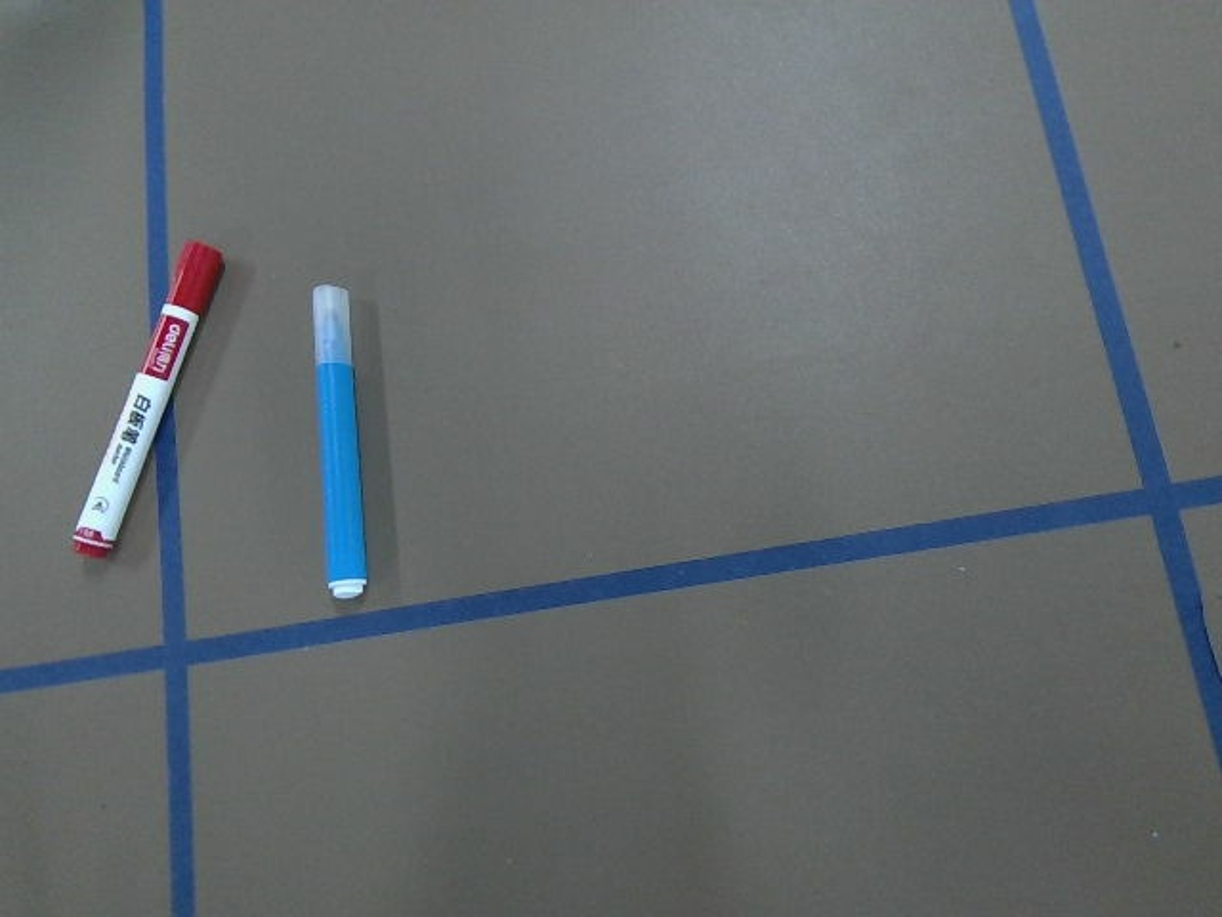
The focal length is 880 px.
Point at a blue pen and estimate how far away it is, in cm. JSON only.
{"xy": [333, 325], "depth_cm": 37.7}
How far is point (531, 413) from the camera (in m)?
0.368
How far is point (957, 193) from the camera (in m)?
0.361
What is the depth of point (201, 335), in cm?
39.8
